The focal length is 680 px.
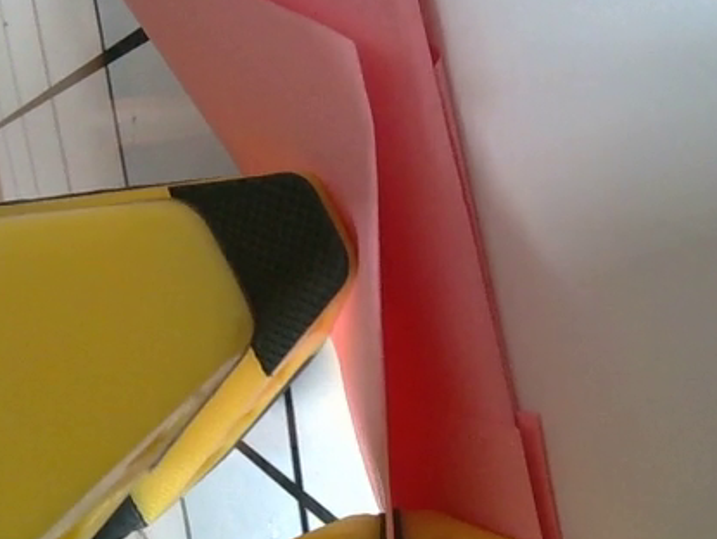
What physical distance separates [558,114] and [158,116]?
129 millimetres

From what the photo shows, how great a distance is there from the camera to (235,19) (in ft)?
0.31

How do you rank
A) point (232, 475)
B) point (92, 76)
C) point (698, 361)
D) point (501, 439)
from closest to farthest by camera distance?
point (698, 361) → point (501, 439) → point (232, 475) → point (92, 76)

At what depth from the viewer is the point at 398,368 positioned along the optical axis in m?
0.09

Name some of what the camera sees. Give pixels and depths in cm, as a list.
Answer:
- folded paper [346, 82]: 8.0 cm

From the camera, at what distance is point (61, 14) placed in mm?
245

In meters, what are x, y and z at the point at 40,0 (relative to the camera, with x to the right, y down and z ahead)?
(-0.123, -0.104, 0.270)

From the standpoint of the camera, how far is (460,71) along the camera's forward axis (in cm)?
7.7

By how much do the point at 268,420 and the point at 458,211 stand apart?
0.282ft

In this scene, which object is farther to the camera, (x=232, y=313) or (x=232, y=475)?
(x=232, y=475)

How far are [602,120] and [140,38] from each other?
0.465 ft

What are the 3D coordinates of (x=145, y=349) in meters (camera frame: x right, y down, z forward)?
(-0.018, 0.007, 0.058)

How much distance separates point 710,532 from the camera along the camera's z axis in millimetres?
60

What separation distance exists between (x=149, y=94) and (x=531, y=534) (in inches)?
5.61

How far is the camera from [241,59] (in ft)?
0.32

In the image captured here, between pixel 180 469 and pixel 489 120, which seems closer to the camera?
pixel 489 120

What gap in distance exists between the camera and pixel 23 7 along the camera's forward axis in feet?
1.00

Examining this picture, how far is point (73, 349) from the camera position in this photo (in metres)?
0.06
